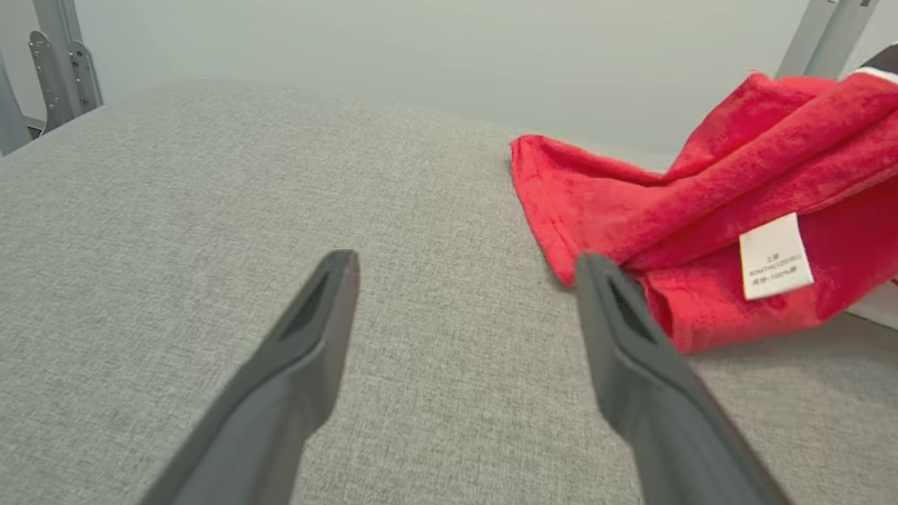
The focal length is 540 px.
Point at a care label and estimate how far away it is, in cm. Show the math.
Location: (776, 255)
Edges: (762, 225), (780, 293)
Size in pixels = sqrt((780 - 762)^2 + (293 - 225)^2) = 70 px
Physical size: about 2.9 cm
Depth = focal length * physical size / size in pixels = 540 * 2.9 / 70 = 22.4 cm
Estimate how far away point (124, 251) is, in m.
0.27
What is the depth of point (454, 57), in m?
0.72
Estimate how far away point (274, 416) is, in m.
0.07
